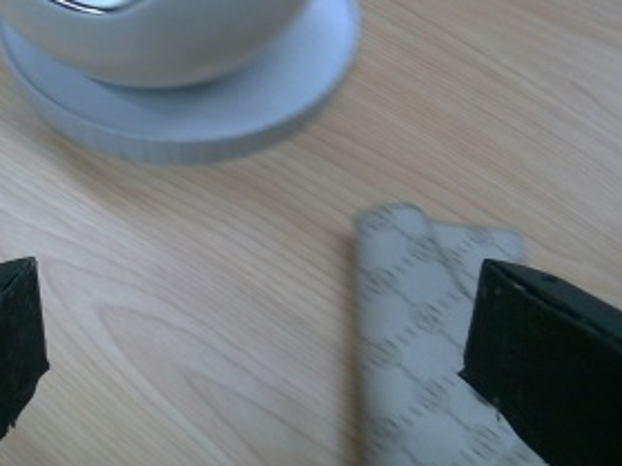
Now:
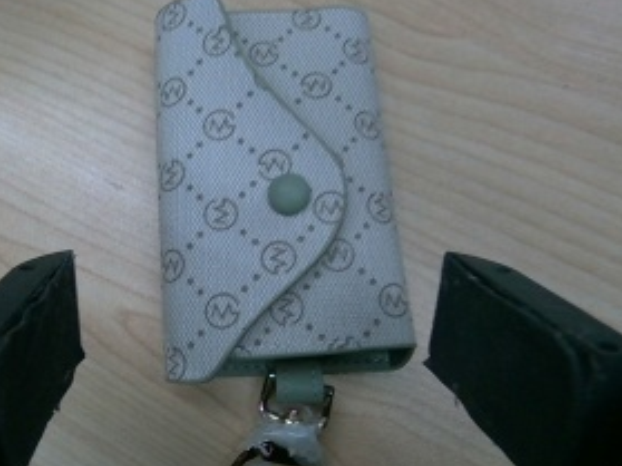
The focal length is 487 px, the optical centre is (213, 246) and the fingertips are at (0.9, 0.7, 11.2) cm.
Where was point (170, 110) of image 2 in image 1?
[383, 298]
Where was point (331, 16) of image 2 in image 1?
[498, 237]
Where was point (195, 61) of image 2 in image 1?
[402, 260]
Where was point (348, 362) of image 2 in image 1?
out of view
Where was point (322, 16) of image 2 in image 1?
[492, 236]
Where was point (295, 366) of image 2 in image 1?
out of view
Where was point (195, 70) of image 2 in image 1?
[403, 267]
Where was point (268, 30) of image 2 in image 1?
[450, 240]
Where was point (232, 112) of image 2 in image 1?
[438, 309]
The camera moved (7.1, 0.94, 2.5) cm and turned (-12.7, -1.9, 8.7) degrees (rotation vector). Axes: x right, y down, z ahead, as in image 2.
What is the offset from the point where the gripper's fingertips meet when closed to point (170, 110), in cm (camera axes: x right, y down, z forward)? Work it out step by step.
In image 1: (383, 298)
Lens distortion: small
With the camera's turn undone = (383, 298) rotated by (12.7, 1.9, -8.7) degrees = (400, 162)
Shift in x = 400 - 170 = 230 px
Pixels from centre = 400 - 213 = 187 px
Depth = (focal length * move right - pixels from centre * move ahead) / shift = (487 * 7.1 - 187 * 2.5) / 230 = (3457.7 - 467.5) / 230 = 2990.2 / 230 = 13.0 cm
Right of the camera = (x - centre x) * depth / focal length = (170 - 213) * 13.0 / 487 = -1.1 cm
Down from the camera = (y - centre y) * depth / focal length = (110 - 246) * 13.0 / 487 = -3.6 cm
From the fingertips = (right, down, depth) - fingertips = (-1.1, -3.6, 13.0) - (0.9, 0.7, 11.2) = (-2.0, -4.3, 1.8) cm
Between the fingers? no
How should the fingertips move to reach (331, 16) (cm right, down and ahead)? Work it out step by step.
In image 1: (498, 237)
Lens distortion: small
With the camera's turn undone = (498, 237) rotated by (12.7, 1.9, -8.7) degrees = (519, 78)
Shift in x = 519 - 331 = 188 px
Pixels from centre = 519 - 213 = 306 px
Depth = (focal length * move right - pixels from centre * move ahead) / shift = (487 * 7.1 - 306 * 2.5) / 188 = (3457.7 - 765) / 188 = 2692.7 / 188 = 14.3 cm
Right of the camera = (x - centre x) * depth / focal length = (331 - 213) * 14.3 / 487 = 3.5 cm
Down from the camera = (y - centre y) * depth / focal length = (16 - 246) * 14.3 / 487 = -6.8 cm
From the fingertips = (right, down, depth) - fingertips = (3.5, -6.8, 14.3) - (0.9, 0.7, 11.2) = (2.6, -7.5, 3.1) cm
Between the fingers? no
